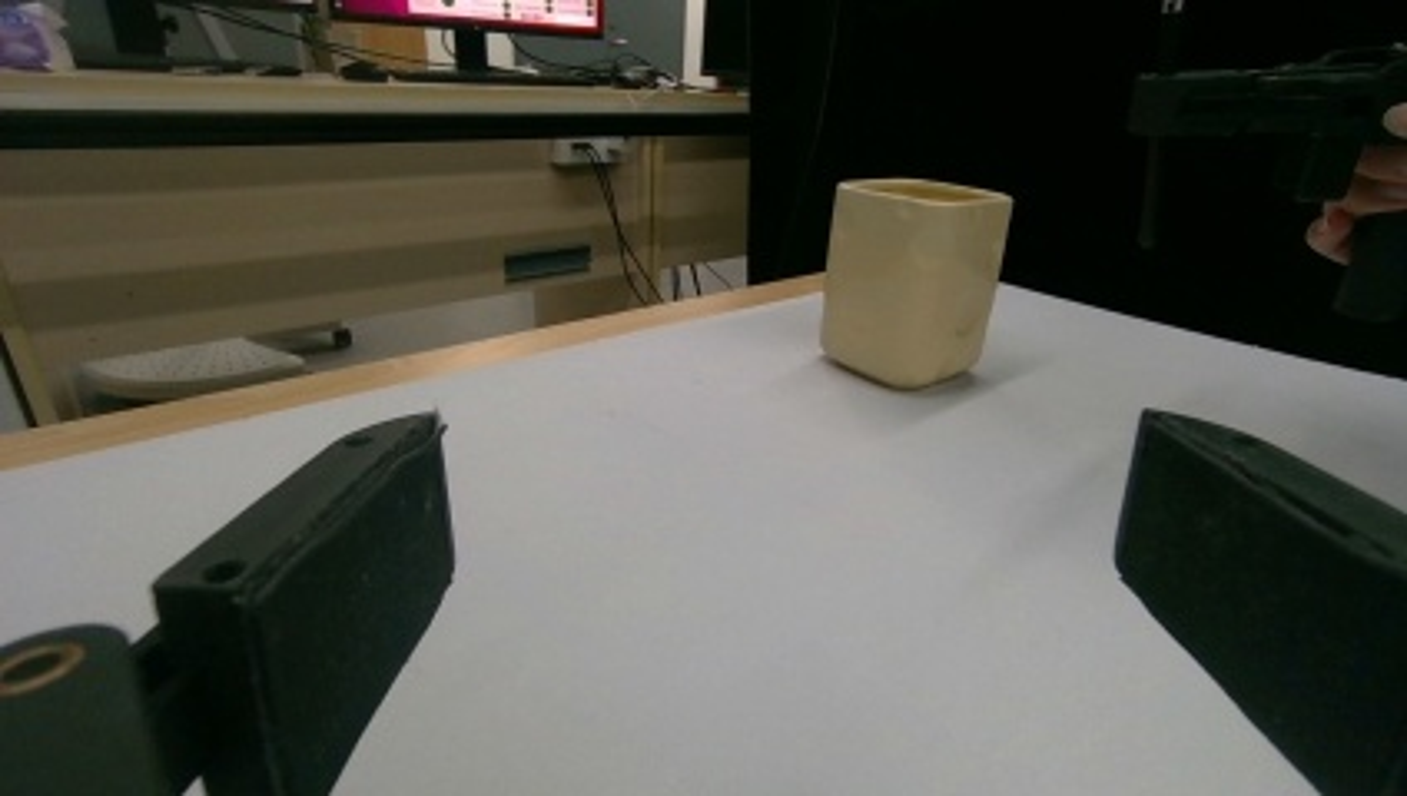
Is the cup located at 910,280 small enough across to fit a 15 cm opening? Yes.
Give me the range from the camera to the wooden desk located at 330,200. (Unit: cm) 127.0
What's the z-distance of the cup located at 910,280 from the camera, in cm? 39.2
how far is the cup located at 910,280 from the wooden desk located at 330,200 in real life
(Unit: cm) 120.6
